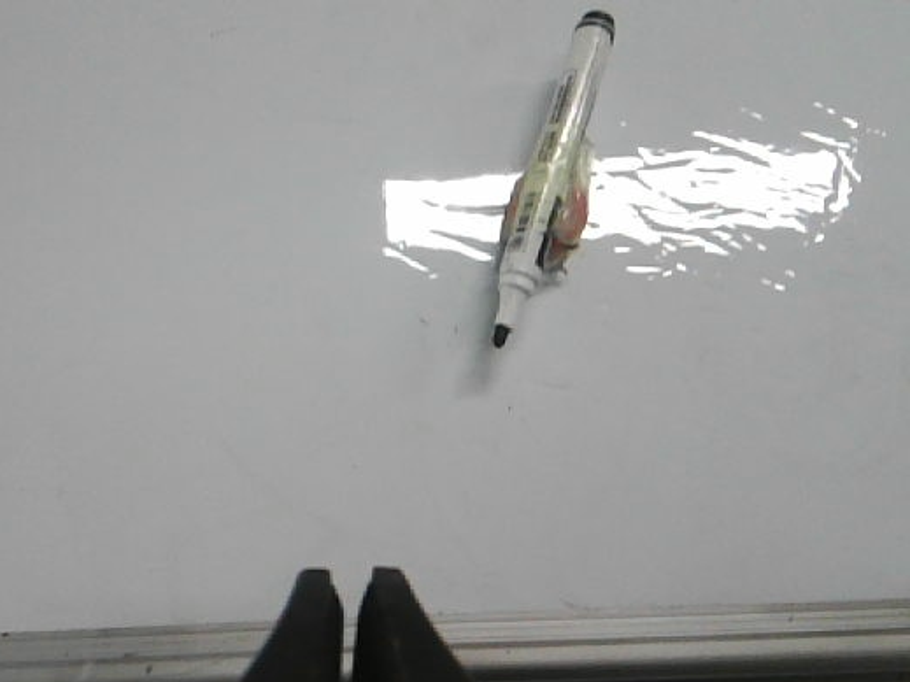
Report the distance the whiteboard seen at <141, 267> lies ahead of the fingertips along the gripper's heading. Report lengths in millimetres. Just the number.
225
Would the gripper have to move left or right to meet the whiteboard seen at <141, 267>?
left
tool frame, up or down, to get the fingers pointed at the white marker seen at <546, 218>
up
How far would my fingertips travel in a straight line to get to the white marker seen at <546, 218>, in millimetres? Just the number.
221
